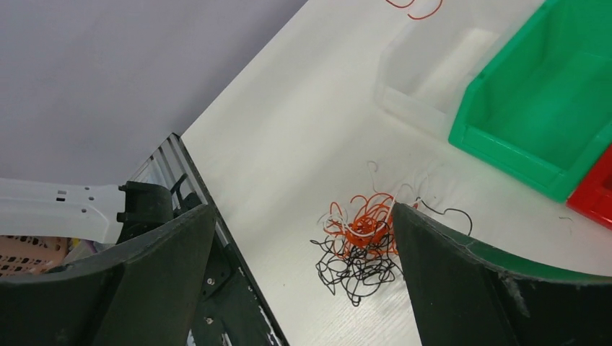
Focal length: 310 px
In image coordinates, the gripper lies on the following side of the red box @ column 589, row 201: left.
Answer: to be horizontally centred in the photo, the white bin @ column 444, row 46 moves left.
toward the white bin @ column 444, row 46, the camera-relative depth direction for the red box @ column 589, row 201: farther
